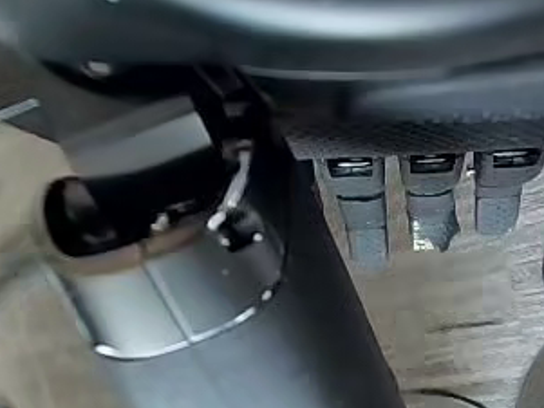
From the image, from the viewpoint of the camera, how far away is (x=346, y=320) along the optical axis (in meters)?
0.076

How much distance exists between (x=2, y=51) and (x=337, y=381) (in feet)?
0.178

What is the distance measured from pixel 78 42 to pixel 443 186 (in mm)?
99

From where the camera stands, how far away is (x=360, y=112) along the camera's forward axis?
2.58 inches

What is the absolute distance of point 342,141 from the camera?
0.244 ft

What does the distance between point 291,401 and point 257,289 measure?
0.057 feet

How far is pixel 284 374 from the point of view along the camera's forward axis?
0.069 metres

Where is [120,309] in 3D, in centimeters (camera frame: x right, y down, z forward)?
(-1.7, 1.2, 6.5)

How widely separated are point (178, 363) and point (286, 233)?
2.1 cm

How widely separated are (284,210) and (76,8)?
0.092 ft

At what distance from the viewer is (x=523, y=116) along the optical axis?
62 mm

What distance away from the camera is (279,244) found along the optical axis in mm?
66

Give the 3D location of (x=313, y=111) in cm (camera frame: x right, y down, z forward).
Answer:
(0.5, -1.1, 6.6)

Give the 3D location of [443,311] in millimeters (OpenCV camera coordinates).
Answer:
(208, 128, 624)

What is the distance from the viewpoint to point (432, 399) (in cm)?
62.8

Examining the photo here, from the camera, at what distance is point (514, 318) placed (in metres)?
0.577

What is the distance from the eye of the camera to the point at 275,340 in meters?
0.068

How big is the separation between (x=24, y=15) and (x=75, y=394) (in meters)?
1.021
